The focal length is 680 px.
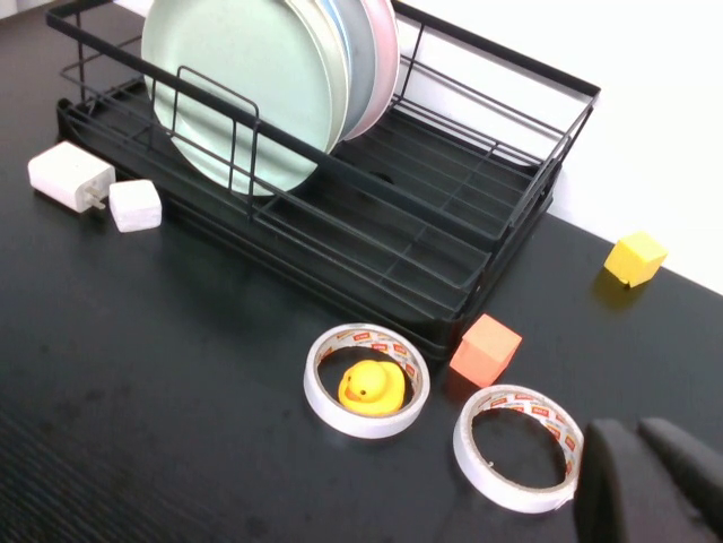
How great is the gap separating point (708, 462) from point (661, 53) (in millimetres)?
635

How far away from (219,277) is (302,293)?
6.9 cm

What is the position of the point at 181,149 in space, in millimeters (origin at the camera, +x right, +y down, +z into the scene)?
(-164, -126, 634)

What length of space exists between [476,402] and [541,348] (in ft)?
0.393

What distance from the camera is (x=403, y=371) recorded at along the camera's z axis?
54.6cm

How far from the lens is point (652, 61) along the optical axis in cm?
64.7

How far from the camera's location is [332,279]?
0.583 m

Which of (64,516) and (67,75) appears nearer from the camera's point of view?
(64,516)

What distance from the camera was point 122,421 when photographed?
1.515 ft

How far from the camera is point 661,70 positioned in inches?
25.49

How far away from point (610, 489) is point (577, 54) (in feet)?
2.167

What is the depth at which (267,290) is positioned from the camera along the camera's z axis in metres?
0.571

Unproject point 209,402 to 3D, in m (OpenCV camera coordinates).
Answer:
(-0.106, 0.082, 0.486)

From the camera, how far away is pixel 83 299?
0.525 metres

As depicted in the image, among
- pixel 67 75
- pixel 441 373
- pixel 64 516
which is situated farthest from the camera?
pixel 67 75

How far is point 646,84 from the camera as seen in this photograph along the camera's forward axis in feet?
2.168

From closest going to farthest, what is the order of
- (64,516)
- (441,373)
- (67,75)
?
(64,516), (441,373), (67,75)

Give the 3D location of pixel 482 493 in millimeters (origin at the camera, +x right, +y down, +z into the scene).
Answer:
(86, 145, 481)

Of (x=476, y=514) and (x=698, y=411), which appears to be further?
(x=698, y=411)

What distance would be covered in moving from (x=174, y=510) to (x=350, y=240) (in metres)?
0.290

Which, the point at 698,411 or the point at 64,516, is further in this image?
the point at 698,411

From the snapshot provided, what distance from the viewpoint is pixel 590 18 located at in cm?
65.5

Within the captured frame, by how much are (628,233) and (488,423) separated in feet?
1.119
